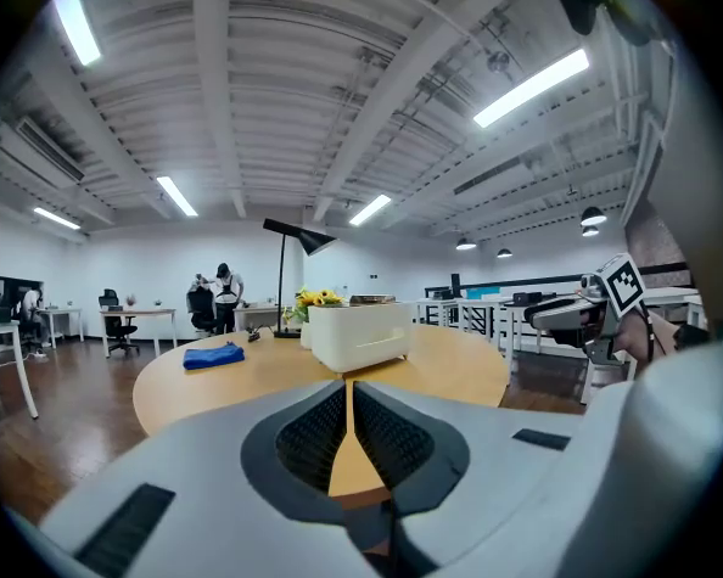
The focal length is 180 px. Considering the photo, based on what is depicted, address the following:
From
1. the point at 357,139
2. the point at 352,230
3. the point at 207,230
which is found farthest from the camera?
the point at 352,230

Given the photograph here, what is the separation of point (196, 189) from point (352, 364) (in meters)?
3.738

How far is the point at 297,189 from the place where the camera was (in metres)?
2.802

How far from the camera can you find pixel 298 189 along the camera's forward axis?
9.208 ft

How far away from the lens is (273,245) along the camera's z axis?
12.143 feet

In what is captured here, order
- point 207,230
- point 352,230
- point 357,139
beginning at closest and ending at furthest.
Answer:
point 357,139 → point 207,230 → point 352,230

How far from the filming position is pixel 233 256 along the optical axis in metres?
3.255

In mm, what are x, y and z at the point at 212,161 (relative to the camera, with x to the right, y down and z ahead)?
(-2047, -1757, 1767)

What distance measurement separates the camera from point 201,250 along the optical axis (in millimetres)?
2934

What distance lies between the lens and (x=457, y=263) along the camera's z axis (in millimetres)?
5248

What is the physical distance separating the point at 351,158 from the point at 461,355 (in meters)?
2.550

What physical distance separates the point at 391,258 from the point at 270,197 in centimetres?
313.9

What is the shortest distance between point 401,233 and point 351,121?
11.325 ft

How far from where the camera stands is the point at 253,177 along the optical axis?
2.294 m

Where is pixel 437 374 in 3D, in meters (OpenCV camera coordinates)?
(0.150, 0.168, 0.334)

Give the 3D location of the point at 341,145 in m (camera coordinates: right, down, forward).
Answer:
(-0.247, -1.862, 2.000)

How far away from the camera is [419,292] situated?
480.0 centimetres

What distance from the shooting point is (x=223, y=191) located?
2436 millimetres

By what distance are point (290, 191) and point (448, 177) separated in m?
2.725

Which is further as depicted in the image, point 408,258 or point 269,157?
point 408,258

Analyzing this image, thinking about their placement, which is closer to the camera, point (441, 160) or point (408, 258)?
point (441, 160)

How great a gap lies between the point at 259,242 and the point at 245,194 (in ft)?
3.778

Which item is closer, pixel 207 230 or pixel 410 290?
pixel 207 230
